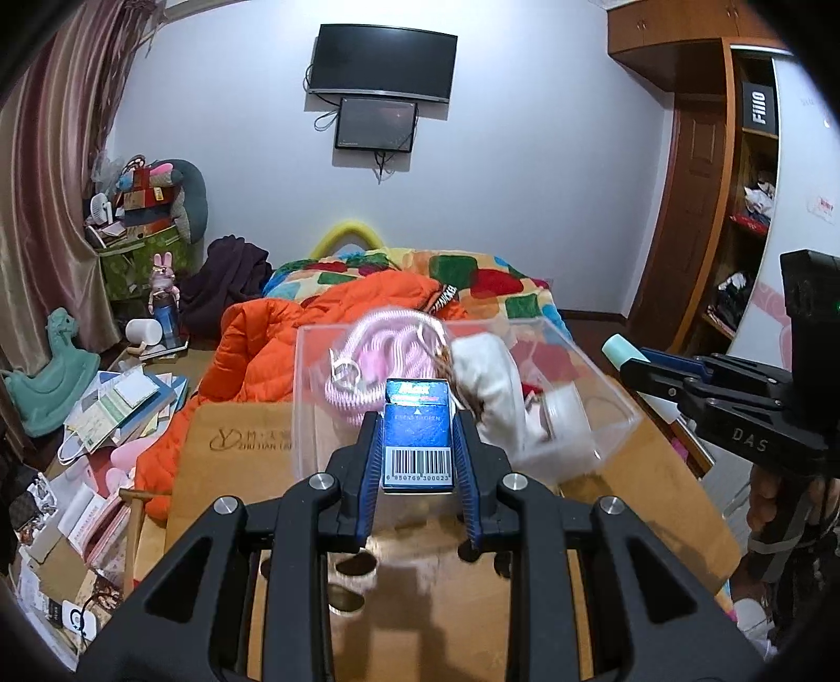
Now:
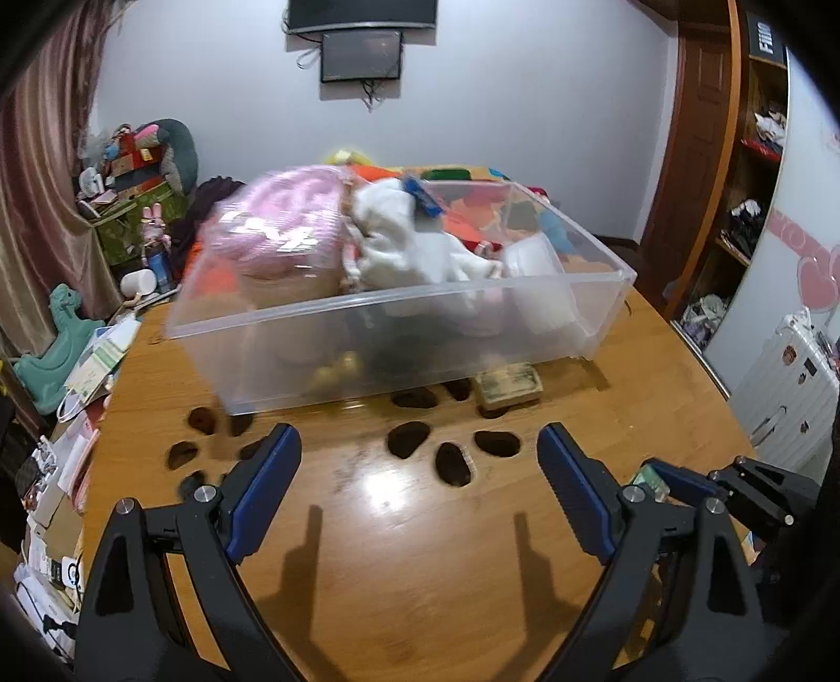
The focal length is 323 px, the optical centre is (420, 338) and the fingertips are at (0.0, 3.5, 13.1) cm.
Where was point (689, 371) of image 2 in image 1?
[674, 470]
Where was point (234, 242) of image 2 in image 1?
[347, 400]
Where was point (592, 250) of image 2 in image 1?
[608, 391]
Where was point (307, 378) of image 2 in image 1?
[403, 507]
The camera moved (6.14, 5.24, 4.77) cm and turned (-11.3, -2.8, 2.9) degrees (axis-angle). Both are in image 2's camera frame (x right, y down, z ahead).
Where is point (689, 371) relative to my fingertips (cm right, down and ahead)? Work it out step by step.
Same point in image 1: (674, 470)
Lens distortion: too large to triangulate
Depth by eye ≈ 22.0 cm
Right of the camera ≈ 24.8 cm
Down from the camera ≈ 3.0 cm
Offset = (right, down, depth) - fingertips = (24.8, 3.0, 22.0) - (0.0, 3.5, 13.1) = (24.8, -0.5, 8.9) cm
Between the fingers? no
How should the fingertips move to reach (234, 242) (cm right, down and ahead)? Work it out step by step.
Same point in image 1: (347, 400)
Lens distortion: too large to triangulate
Depth by eye ≈ 13.1 cm
Right of the camera ≈ -8.9 cm
Down from the camera ≈ -4.6 cm
Offset = (right, down, depth) - fingertips = (-8.9, -4.6, 13.1) - (0.0, 3.5, 13.1) = (-8.9, -8.1, 0.0) cm
Between the fingers? no
